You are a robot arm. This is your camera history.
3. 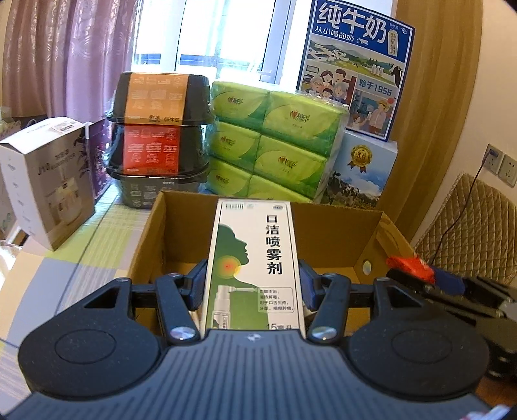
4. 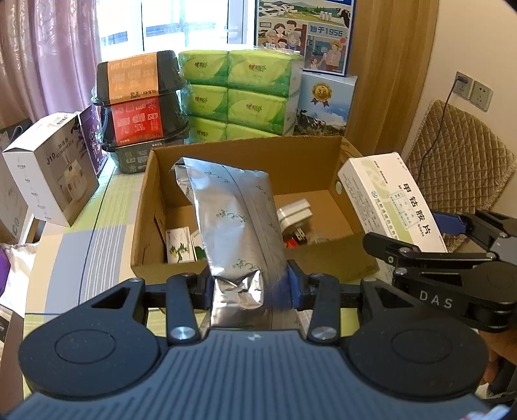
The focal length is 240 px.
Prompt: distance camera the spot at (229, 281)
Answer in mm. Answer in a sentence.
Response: I'd estimate 100 mm.

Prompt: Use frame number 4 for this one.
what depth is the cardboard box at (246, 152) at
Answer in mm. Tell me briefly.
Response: Somewhere near 381 mm.

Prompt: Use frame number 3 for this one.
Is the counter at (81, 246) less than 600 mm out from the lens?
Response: yes

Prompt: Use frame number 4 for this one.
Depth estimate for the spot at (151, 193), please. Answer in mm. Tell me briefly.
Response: About 295 mm.

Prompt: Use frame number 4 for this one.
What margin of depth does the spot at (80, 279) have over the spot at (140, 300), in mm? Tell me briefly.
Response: 225 mm, approximately.

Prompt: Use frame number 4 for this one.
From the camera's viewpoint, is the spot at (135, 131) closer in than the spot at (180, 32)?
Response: yes

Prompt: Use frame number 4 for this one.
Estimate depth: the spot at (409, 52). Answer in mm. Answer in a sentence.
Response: I'd estimate 591 mm.

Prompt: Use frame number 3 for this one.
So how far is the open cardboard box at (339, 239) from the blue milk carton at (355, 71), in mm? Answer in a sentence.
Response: I'd say 331 mm.

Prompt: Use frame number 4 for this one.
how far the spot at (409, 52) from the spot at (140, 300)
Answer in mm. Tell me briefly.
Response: Around 977 mm.

